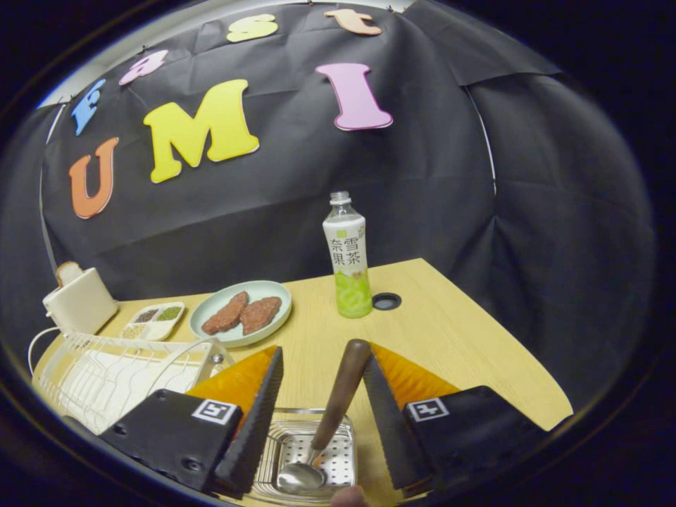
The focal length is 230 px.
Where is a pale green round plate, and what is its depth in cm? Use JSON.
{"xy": [274, 291], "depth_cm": 46.0}
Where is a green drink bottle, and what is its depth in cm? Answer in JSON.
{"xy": [347, 258], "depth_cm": 30.6}
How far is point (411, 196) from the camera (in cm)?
59.0
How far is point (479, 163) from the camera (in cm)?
53.2
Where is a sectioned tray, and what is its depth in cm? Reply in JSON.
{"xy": [152, 320], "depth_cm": 38.2}
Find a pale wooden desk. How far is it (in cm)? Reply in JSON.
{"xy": [465, 346], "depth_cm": 22.9}
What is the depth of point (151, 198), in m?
0.51
